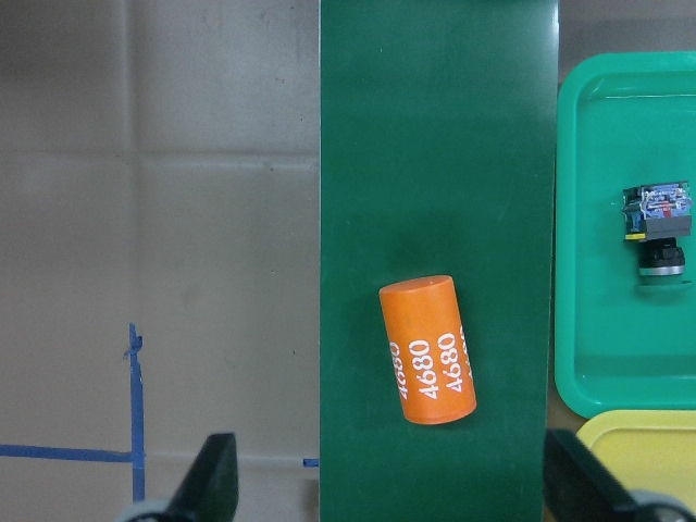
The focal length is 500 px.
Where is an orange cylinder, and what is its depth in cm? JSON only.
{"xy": [419, 307], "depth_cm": 29.2}
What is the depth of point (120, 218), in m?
0.402
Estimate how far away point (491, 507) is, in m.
0.332
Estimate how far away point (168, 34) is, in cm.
39.0
